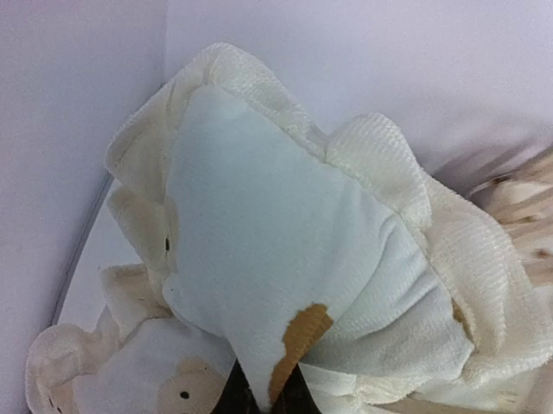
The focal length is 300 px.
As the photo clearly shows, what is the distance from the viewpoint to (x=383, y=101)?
39.7cm

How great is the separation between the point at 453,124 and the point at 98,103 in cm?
49.1

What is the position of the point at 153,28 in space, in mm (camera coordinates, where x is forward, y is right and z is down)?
(340, -161, -242)

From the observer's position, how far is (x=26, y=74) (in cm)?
15.4

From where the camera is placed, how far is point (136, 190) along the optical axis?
0.14 m

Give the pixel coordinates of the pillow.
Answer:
[285, 259]

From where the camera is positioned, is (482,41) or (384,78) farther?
(384,78)

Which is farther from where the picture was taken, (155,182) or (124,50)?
(124,50)

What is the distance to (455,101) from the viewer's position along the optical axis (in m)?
0.35

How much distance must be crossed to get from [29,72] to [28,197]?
113 mm

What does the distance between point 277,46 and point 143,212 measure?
1.063 ft

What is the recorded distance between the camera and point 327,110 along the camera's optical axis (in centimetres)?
45.0

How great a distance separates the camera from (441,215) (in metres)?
0.20

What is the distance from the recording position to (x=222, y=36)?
0.37 meters

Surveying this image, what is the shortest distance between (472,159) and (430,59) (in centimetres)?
22.7

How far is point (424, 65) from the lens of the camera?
320 millimetres

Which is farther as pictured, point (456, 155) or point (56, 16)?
point (456, 155)

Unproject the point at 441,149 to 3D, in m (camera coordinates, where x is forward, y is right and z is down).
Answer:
(0.443, 0.294, -0.091)
